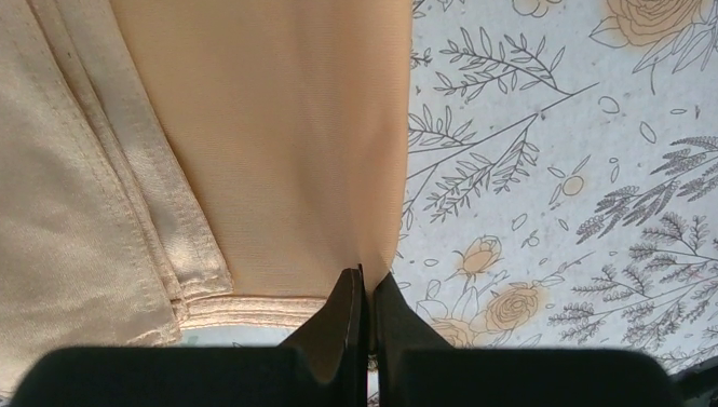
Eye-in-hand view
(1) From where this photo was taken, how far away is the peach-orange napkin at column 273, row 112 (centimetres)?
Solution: 13.1 centimetres.
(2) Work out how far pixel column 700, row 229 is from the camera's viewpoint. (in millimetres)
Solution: 212 millimetres.
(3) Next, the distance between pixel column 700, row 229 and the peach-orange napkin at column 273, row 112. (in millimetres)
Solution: 206 millimetres.
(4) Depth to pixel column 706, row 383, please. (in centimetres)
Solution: 28.0 centimetres.
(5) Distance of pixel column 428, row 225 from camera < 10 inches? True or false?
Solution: True.
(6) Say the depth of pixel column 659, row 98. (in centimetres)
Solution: 17.1 centimetres.
